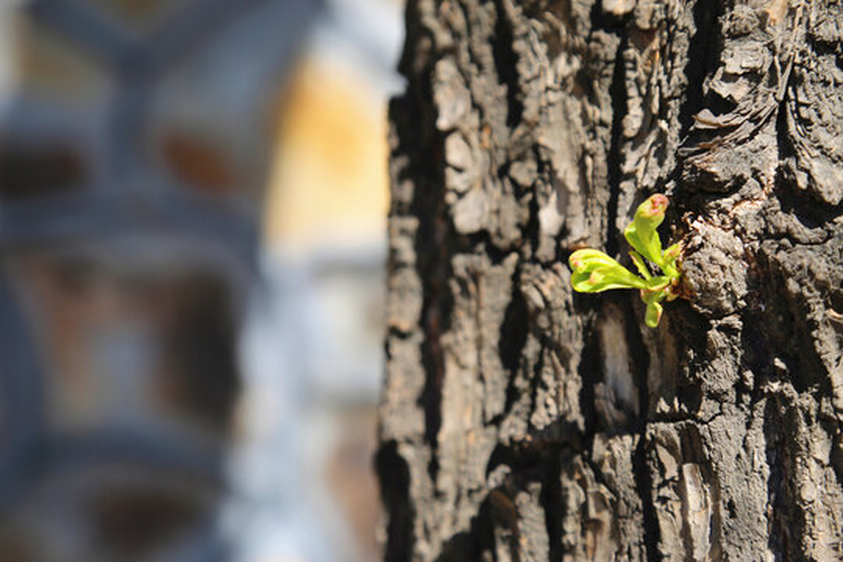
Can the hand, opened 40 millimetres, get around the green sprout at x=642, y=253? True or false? true
